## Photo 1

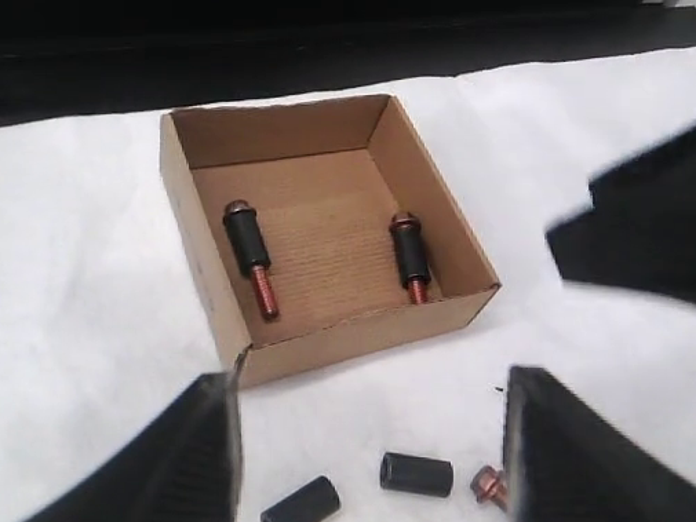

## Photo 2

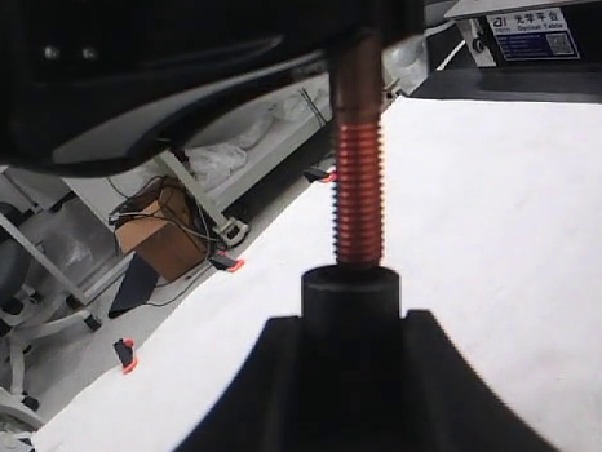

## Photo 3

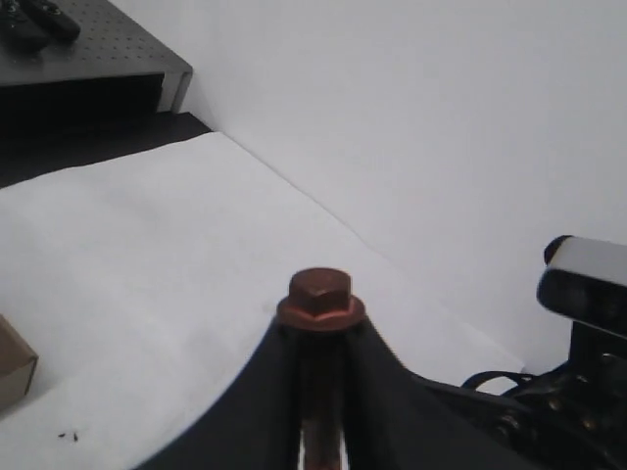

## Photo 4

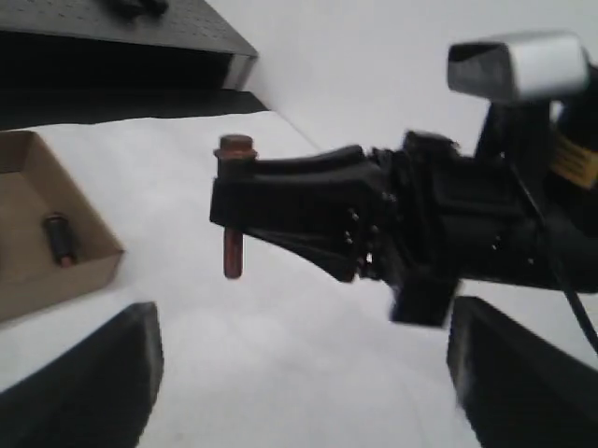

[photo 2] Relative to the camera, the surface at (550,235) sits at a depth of 502 mm.
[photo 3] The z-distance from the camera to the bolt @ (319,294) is 103 mm.
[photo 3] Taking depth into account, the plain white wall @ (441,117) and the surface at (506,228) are 171 mm apart.
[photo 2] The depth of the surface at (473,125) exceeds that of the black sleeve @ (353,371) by 608 mm.
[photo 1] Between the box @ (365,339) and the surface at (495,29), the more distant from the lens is the surface at (495,29).
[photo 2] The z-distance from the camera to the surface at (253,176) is 2563 mm.
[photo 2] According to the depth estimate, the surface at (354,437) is 106 mm from the camera.
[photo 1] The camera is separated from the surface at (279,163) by 452 mm.
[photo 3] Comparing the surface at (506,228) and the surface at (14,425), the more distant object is the surface at (506,228).
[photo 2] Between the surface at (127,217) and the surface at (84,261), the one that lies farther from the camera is the surface at (84,261).
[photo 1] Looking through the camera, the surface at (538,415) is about 100 mm away.
